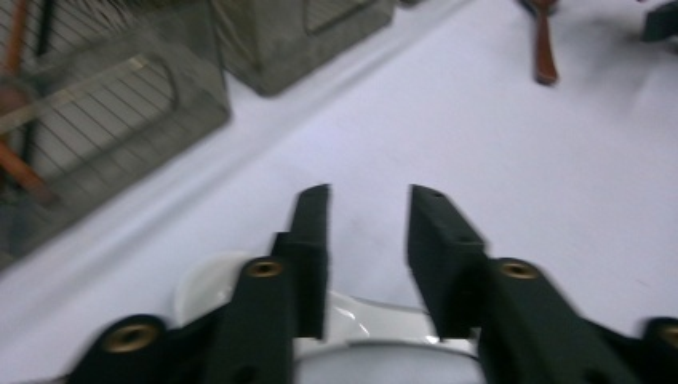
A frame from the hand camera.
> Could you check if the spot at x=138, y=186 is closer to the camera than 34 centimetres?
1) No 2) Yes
2)
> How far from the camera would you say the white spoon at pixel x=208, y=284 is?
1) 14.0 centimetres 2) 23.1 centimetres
1)
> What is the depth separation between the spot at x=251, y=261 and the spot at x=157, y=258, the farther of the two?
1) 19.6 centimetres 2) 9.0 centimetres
2)
